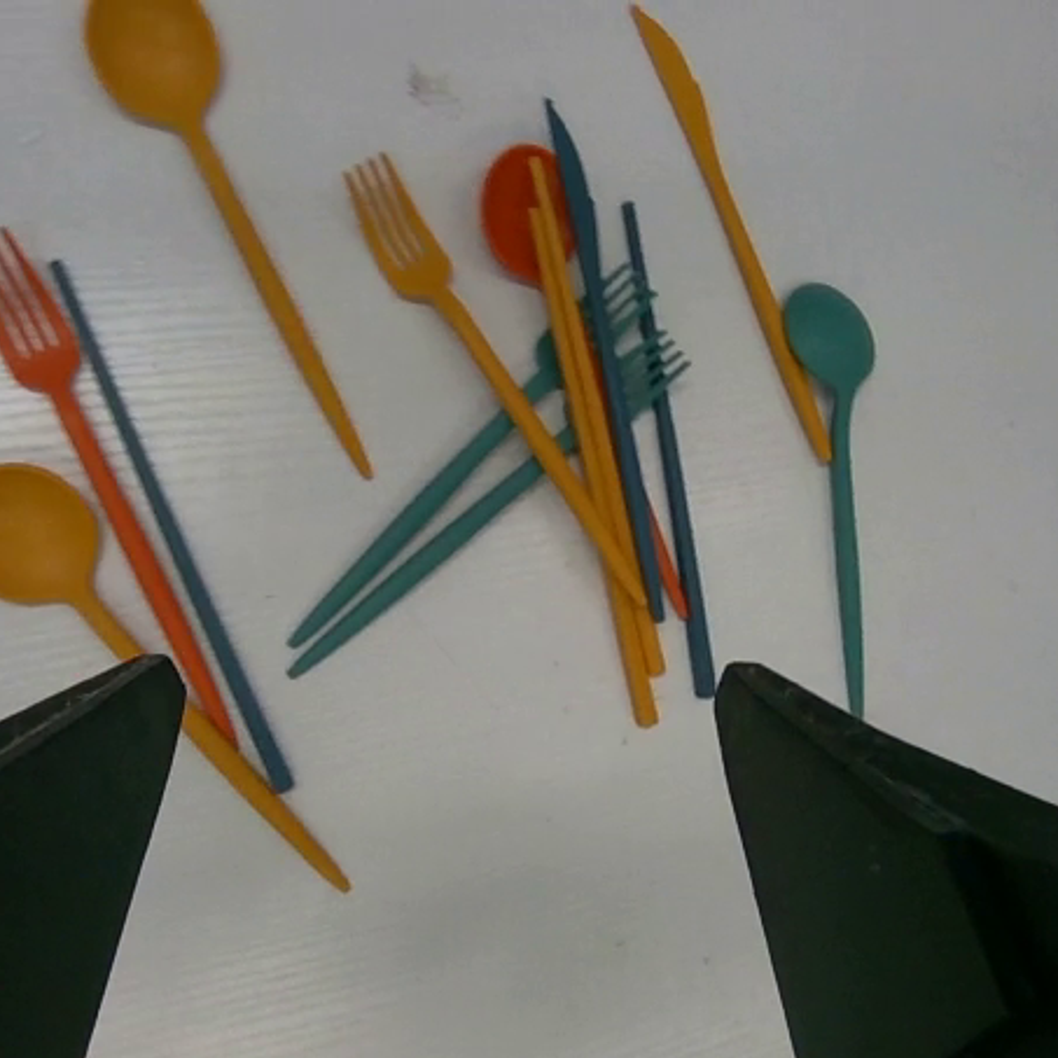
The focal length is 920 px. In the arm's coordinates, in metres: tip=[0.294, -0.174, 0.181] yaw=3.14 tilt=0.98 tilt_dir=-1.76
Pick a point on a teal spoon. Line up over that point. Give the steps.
Teal spoon: at (830, 337)
Going straight down, the gripper lands at: (335, 661)
Offset right in the image ≈ 0.186 m
Offset up in the image ≈ 0.123 m
Image right, in the arm's axes = (cos(yaw), sin(yaw)) = (cos(3.14), sin(3.14)) = (-1.000, 0.002)
Image up, in the arm's axes = (-sin(yaw), cos(yaw)) = (-0.002, -1.000)
Move = offset right × image right + offset up × image up = 0.186 × (-1.000, 0.002) + 0.123 × (-0.002, -1.000) = (-0.186, -0.123) m
New position = tip + move = (0.294, -0.174) + (-0.186, -0.123) = (0.108, -0.297) m
Length of the move = √((-0.186)² + (-0.123)²) = 0.223 m
Already lined up (within 0.02 m)? 0.223 ≥ 0.02, so no
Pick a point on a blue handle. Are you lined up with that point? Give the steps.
Blue handle: at (253, 718)
Going straight down, the gripper lands at: (335, 661)
Offset right in the image ≈ -0.027 m
Offset up in the image ≈ -0.019 m
Image right, in the arm's axes = (cos(yaw), sin(yaw)) = (cos(3.14), sin(3.14)) = (-1.000, 0.002)
Image up, in the arm's axes = (-sin(yaw), cos(yaw)) = (-0.002, -1.000)
Move = offset right × image right + offset up × image up = -0.027 × (-1.000, 0.002) + (-0.019) × (-0.002, -1.000) = (0.027, 0.019) m
New position = tip + move = (0.294, -0.174) + (0.027, 0.019) = (0.321, -0.155) m
Length of the move = √(0.027² + 0.019²) = 0.033 m
Lined up (within 0.02 m)? 0.033 ≥ 0.02, so no
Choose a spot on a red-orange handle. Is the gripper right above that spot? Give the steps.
Red-orange handle: at (150, 573)
Going straight down, the gripper lands at: (335, 661)
Offset right in the image ≈ -0.060 m
Offset up in the image ≈ 0.028 m
Image right, in the arm's axes = (cos(yaw), sin(yaw)) = (cos(3.14), sin(3.14)) = (-1.000, 0.002)
Image up, in the arm's axes = (-sin(yaw), cos(yaw)) = (-0.002, -1.000)
Move = offset right × image right + offset up × image up = -0.060 × (-1.000, 0.002) + 0.028 × (-0.002, -1.000) = (0.060, -0.028) m
New position = tip + move = (0.294, -0.174) + (0.060, -0.028) = (0.354, -0.202) m
Length of the move = √(0.060² + (-0.028)²) = 0.066 m
Lined up (within 0.02 m)? 0.066 ≥ 0.02, so no
